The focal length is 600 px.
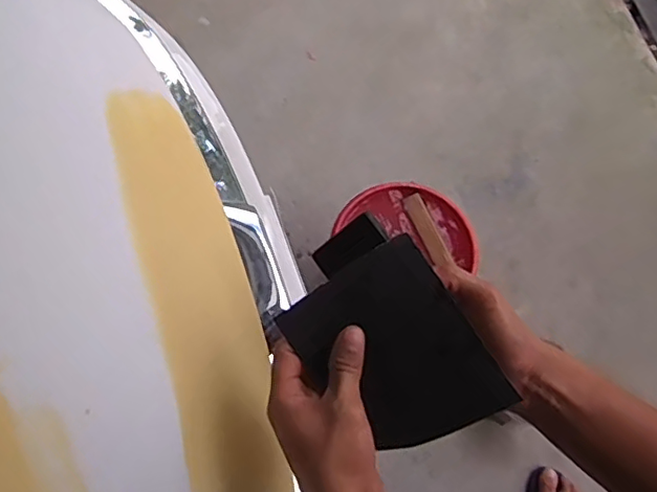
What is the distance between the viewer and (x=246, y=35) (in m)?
1.54

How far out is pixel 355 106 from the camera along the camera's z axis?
4.973 feet

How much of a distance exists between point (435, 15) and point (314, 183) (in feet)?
2.07

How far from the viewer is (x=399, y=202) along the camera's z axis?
1140 mm

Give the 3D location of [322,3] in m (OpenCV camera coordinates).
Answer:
(-0.018, -0.654, 1.606)

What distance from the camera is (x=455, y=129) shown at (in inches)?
59.93

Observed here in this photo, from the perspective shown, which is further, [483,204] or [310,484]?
[483,204]

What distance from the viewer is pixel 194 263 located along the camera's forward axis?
0.52m

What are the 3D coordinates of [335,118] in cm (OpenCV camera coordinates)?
(1.7, -32.0, 150.0)

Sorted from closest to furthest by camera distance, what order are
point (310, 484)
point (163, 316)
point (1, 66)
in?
point (310, 484), point (163, 316), point (1, 66)

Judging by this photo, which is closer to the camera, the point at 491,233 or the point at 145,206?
the point at 145,206

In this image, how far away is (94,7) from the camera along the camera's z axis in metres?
0.65

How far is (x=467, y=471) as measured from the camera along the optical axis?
121.8cm

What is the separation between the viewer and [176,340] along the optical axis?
0.47 metres

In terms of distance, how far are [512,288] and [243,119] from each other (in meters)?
0.77

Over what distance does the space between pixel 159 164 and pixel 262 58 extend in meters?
1.05

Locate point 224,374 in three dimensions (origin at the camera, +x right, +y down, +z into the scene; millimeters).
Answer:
(-86, 107, 490)

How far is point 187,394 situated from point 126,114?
270 mm

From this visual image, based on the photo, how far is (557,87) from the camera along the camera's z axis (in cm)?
157.7

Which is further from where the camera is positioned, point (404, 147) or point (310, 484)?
point (404, 147)

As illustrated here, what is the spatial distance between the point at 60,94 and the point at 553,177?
1168mm

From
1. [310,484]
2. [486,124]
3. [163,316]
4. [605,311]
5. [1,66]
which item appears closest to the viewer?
[310,484]

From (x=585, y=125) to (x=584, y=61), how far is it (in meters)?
0.21
